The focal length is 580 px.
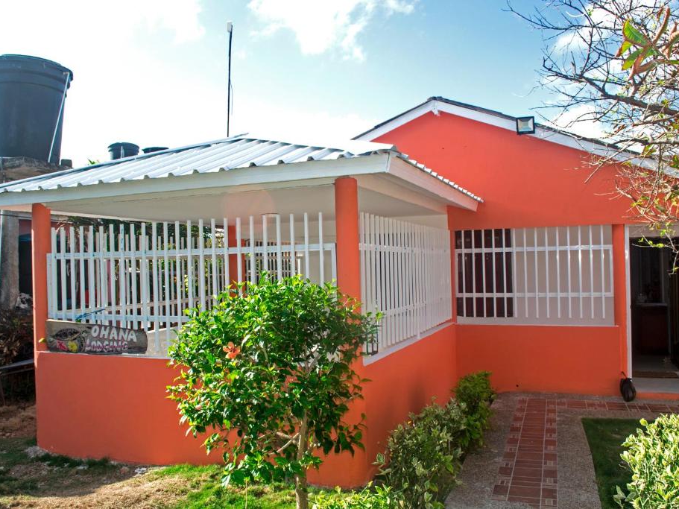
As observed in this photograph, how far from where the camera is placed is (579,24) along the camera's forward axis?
393cm

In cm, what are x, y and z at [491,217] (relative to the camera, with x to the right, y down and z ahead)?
(234, -56, 891)

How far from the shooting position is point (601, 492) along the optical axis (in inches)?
195

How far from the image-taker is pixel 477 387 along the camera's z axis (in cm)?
657

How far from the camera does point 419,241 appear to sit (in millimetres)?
7258

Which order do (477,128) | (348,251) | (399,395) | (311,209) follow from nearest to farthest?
(348,251) → (399,395) → (311,209) → (477,128)

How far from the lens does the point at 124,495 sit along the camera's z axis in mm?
4794

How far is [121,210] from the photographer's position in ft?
22.3

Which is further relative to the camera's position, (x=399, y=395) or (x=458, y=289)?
(x=458, y=289)

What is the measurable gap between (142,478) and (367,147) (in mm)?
3626

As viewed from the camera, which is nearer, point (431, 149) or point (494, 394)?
point (494, 394)

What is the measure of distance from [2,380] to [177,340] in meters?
5.55

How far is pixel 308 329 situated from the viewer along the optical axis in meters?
3.82

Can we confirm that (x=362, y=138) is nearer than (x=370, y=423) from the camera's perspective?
No

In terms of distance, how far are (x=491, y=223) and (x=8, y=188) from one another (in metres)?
6.51

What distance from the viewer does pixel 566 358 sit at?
27.8 feet

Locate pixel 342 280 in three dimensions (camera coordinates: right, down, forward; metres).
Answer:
(0.03, 0.22, 4.94)

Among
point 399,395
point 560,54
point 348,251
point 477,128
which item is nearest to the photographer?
point 560,54

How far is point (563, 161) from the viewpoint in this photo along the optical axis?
28.3 ft

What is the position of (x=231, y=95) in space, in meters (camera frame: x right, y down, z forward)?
(-2.25, -3.32, 11.94)

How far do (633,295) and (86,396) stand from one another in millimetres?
10633

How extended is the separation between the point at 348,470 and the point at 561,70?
355 centimetres

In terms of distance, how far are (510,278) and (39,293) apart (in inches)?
261
